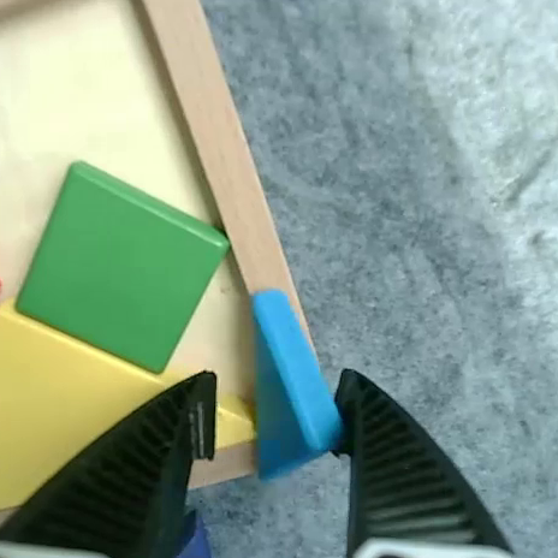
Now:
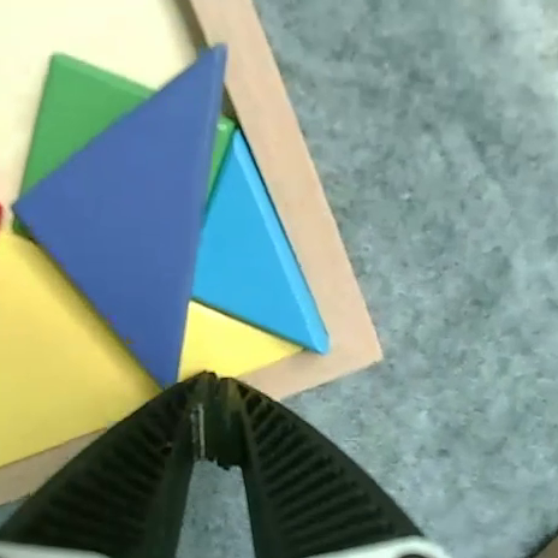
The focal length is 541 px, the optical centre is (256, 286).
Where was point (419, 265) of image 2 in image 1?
[379, 364]
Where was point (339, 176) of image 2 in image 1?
[313, 282]
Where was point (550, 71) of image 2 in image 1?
[499, 213]
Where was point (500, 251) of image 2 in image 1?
[452, 359]
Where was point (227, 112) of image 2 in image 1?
[217, 226]
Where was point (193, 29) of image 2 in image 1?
[194, 150]
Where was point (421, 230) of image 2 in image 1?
[383, 335]
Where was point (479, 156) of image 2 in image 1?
[437, 277]
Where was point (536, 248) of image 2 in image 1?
[483, 358]
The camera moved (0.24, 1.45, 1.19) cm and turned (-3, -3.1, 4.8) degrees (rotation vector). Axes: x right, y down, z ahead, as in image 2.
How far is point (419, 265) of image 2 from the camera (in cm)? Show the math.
Same point in image 1: (379, 364)
Lens distortion: small
With the camera's turn undone = (379, 364) rotated by (3, 3.1, -4.8) degrees = (414, 324)
Disparity in y = 324 − 265 = 59 px
Pixels from centre = 324 − 286 = 38 px
Depth = (focal length × move down − pixels from centre × move ahead) / disparity = (541 × 1.45 − 38 × 1.19) / 59 = (784.45 − 45.22) / 59 = 739.23 / 59 = 12.5 cm
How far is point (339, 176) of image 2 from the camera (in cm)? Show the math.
Same point in image 1: (313, 282)
Lens distortion: small
With the camera's turn undone = (313, 282) rotated by (3, 3.1, -4.8) degrees = (341, 247)
Disparity in y = 247 − 176 = 71 px
Pixels from centre = 247 − 286 = -39 px
Depth = (focal length × move down − pixels from centre × move ahead) / disparity = (541 × 1.45 − (-39) × 1.19) / 71 = (784.45 − (-46.41)) / 71 = 830.86 / 71 = 11.7 cm
